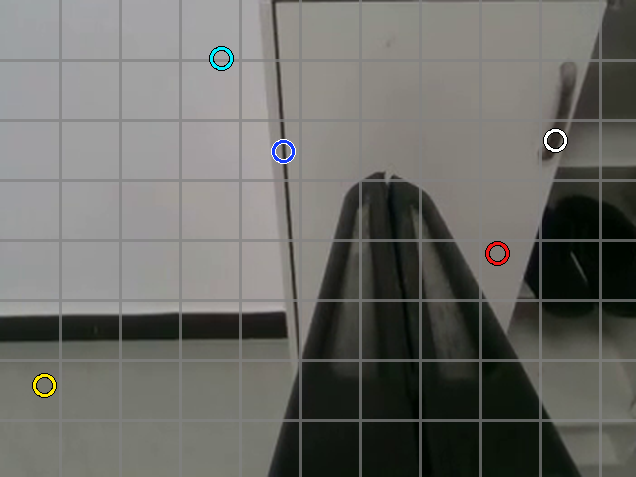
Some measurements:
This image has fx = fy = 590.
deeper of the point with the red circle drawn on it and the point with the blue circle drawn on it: The point with the red circle drawn on it.
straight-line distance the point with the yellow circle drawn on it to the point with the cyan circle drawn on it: 0.604 metres.
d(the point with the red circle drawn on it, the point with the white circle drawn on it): 0.124 metres.
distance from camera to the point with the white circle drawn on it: 0.434 metres.
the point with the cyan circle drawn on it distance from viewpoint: 0.654 metres.
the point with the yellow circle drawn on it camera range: 0.944 metres.
